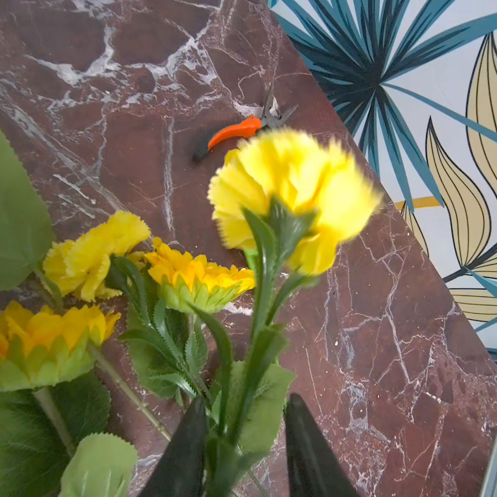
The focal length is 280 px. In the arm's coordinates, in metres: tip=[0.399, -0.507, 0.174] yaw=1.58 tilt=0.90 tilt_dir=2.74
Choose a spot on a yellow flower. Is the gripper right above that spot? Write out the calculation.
Yellow flower: at (95, 254)
Going straight down, the gripper lands at: (172, 378)
Offset right in the image ≈ -0.057 m
Offset up in the image ≈ 0.070 m
Image right, in the arm's axes = (cos(yaw), sin(yaw)) = (cos(1.58), sin(1.58)) = (-0.009, 1.000)
Image up, in the arm's axes = (-sin(yaw), cos(yaw)) = (-1.000, -0.009)
Move = offset right * image right + offset up * image up = -0.057 * (-0.009, 1.000) + 0.070 * (-1.000, -0.009) = (-0.069, -0.058) m
Target = tip + move = (0.399, -0.507) + (-0.069, -0.058) = (0.330, -0.565) m
Length of the move = sqrt((-0.069)^2 + (-0.058)^2) = 0.090 m
Lined up (within 0.02 m)? 0.090 >= 0.02, so no
